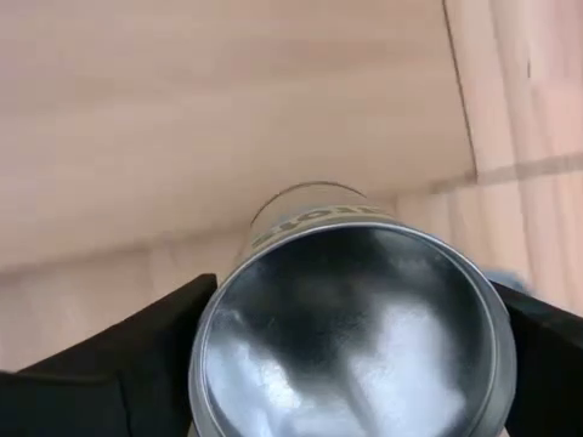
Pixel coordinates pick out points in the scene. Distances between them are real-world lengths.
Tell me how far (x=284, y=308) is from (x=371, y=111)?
15.5 cm

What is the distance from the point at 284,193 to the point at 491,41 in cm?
19.7

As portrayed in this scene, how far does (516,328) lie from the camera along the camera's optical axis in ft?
0.26

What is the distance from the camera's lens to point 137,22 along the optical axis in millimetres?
211

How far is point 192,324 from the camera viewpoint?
0.281 feet

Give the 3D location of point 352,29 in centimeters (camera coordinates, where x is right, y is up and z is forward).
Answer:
(3.5, 10.8, 22.4)

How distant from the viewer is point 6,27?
0.667 feet

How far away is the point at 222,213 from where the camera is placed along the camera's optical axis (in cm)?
21.1

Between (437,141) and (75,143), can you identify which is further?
(437,141)

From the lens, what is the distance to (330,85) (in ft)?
0.72

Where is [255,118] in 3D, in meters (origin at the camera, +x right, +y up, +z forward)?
(-0.019, 0.055, 0.216)

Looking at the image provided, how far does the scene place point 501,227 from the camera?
27.3 centimetres

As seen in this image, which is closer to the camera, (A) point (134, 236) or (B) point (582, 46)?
(A) point (134, 236)

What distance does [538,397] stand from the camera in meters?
0.07

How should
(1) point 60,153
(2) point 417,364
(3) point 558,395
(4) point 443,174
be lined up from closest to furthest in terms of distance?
(3) point 558,395 < (2) point 417,364 < (1) point 60,153 < (4) point 443,174

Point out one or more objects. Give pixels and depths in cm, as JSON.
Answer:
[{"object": "shelf board", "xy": [163, 98], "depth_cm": 21.1}]

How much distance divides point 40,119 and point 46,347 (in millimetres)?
131
